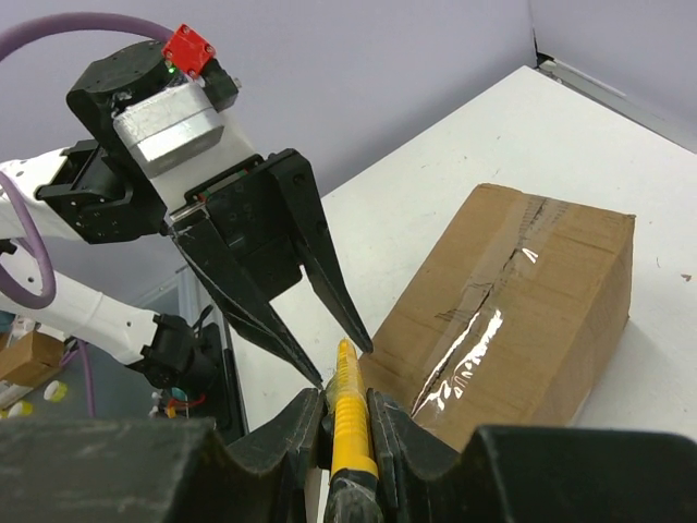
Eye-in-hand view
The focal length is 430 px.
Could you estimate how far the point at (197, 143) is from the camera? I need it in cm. 19.8 cm
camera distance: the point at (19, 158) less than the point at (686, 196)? no
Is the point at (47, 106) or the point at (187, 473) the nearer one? the point at (187, 473)
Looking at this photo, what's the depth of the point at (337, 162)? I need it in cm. 81.6 cm
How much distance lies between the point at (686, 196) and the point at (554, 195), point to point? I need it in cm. 14.5 cm
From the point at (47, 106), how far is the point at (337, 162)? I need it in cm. 45.9 cm
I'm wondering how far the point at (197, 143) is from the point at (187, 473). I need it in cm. 18.7 cm
